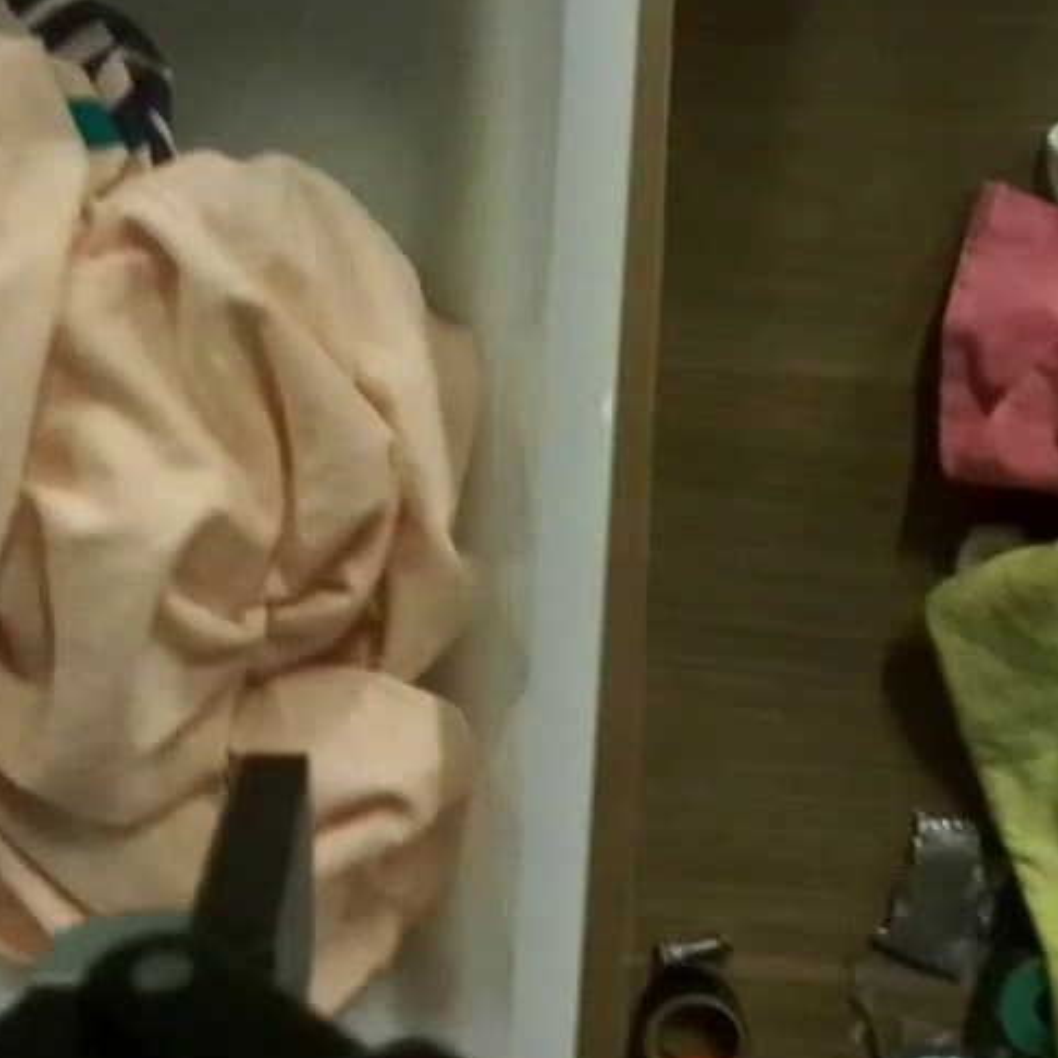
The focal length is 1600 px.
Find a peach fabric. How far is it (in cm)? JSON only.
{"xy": [46, 414], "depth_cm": 35.1}
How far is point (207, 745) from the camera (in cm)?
38.0
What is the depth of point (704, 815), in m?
0.716
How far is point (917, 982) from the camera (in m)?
0.726
